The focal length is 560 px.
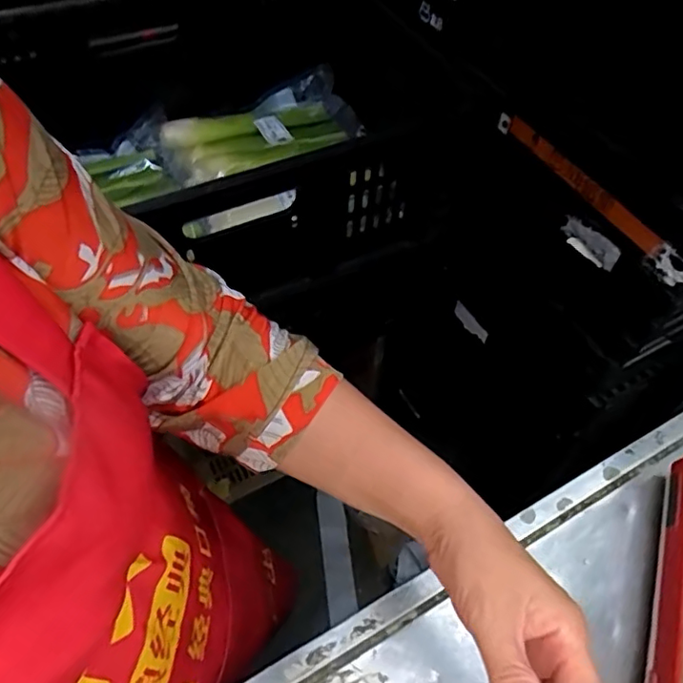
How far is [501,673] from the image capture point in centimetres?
26.4

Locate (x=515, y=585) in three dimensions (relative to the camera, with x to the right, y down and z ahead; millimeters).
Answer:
(90, 125, 289)

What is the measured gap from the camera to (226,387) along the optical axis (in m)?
0.346

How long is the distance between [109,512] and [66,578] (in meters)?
0.029

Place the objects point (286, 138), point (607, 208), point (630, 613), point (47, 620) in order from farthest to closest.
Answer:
1. point (286, 138)
2. point (607, 208)
3. point (630, 613)
4. point (47, 620)

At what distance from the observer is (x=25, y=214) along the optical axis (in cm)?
23.3

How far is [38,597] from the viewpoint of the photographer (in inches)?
8.72

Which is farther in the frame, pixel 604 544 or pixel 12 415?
pixel 604 544

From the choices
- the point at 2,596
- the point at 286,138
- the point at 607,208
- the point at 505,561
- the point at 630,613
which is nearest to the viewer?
the point at 2,596

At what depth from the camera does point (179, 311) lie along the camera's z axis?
321 mm

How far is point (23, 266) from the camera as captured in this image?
0.747 feet

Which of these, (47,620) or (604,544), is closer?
(47,620)

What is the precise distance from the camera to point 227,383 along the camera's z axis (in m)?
0.346

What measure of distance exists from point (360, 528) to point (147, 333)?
107.5 cm

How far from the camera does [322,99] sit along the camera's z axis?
904mm

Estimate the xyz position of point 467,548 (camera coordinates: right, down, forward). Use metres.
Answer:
(0.068, 0.112, 0.304)

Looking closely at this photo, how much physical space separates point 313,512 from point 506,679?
1030mm

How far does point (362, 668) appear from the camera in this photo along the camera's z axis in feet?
1.423

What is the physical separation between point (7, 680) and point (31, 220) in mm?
182

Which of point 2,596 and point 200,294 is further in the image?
point 200,294

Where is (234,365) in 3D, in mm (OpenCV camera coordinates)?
(-66, 15, 346)

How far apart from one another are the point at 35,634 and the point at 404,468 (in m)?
0.200

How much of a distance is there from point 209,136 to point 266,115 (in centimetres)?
9.3
